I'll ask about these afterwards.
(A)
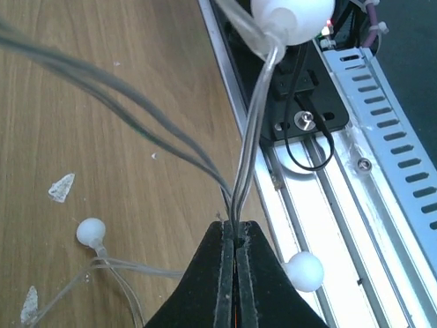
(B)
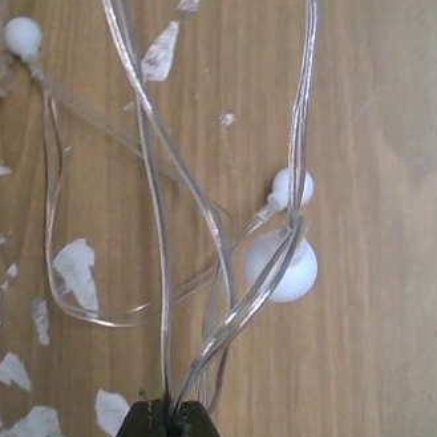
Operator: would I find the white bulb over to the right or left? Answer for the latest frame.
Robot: left
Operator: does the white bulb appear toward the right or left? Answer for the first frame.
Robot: right
